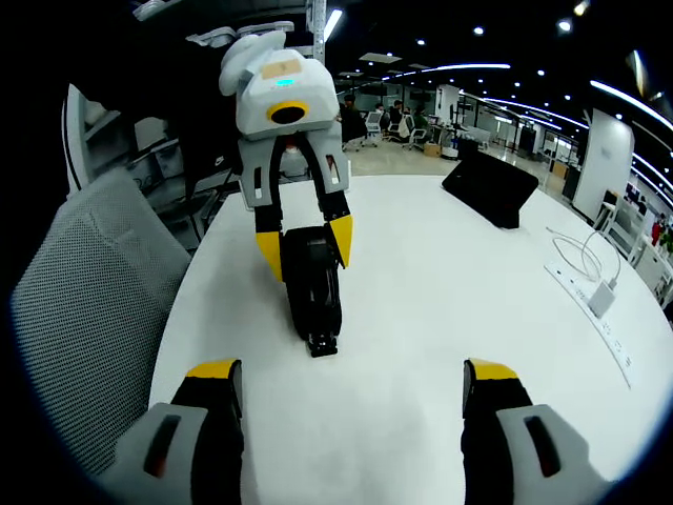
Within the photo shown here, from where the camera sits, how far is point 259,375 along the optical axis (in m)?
0.166

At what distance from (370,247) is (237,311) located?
19.6 cm

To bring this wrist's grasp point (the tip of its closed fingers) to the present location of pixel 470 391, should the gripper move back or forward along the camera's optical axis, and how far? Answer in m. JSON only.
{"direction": "back", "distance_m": 0.052}

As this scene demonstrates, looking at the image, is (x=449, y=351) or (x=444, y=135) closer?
(x=449, y=351)

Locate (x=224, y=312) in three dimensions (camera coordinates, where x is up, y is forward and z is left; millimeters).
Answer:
(-61, 219, 136)

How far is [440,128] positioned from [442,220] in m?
5.069

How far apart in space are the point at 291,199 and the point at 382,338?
1.179 ft

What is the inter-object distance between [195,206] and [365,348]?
1.430 metres

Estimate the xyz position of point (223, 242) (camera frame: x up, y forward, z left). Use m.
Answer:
(0.027, 0.332, 0.203)

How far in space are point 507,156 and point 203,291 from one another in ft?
20.678

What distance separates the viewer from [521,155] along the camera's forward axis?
420.8cm

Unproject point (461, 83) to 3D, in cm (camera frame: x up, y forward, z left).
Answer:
(504.4, 429.6, -333.1)

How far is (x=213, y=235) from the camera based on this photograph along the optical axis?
354mm

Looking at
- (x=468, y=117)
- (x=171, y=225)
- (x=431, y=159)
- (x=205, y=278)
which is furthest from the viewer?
(x=468, y=117)

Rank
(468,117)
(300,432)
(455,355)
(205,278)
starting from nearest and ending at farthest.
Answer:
1. (300,432)
2. (455,355)
3. (205,278)
4. (468,117)

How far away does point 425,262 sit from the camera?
28.8cm

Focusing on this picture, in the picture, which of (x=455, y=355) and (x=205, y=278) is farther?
(x=205, y=278)

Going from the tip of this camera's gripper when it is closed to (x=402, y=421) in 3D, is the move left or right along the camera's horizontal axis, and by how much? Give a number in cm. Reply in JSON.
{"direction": "right", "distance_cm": 4.0}

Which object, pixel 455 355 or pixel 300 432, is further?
pixel 455 355

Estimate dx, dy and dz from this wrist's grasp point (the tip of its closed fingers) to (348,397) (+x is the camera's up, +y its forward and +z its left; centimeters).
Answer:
(-4.9, 2.8, 0.2)

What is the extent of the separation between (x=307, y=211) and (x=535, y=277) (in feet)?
1.369

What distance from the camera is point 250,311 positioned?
0.731 ft

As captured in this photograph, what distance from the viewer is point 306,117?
0.420 ft

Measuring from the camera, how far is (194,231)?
44.56 inches

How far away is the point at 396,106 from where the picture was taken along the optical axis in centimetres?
474.6

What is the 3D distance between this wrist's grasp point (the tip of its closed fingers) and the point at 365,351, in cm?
6.8

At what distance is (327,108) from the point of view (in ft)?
0.411
